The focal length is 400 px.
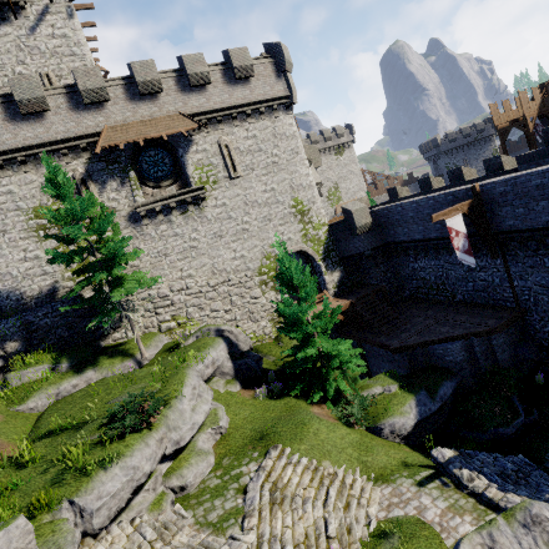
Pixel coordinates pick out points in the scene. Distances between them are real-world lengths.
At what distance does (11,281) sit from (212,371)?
11.9 m

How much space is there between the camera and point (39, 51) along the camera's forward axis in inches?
1054

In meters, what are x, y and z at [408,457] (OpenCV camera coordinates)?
(5.18, 6.94, 15.43)

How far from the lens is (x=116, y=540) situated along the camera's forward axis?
460 inches

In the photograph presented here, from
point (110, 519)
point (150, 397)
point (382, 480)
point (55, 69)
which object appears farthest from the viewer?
point (55, 69)

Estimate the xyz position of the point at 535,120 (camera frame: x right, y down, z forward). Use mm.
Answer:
(23644, -13966, 33315)

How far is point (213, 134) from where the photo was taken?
25.3 m

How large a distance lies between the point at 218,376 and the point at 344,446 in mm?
6968

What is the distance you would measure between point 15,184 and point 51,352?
355 inches

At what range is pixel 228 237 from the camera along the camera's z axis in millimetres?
25797

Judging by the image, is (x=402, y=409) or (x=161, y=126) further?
(x=161, y=126)

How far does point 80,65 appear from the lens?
27.6 m

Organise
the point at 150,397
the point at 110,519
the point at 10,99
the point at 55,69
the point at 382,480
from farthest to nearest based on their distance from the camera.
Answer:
the point at 55,69 > the point at 10,99 > the point at 150,397 > the point at 382,480 > the point at 110,519

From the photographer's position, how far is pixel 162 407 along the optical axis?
15036mm

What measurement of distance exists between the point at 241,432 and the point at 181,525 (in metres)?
4.26

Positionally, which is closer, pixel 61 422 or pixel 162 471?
pixel 162 471

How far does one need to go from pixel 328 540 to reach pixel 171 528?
179 inches

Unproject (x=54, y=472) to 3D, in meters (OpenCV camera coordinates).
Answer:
(-6.48, 5.82, 12.96)

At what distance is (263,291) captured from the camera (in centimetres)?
2666

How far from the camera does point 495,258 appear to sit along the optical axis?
19905mm

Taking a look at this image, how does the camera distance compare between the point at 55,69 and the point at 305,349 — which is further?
the point at 55,69

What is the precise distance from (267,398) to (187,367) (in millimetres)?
4024

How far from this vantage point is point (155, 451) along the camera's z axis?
13.9 meters
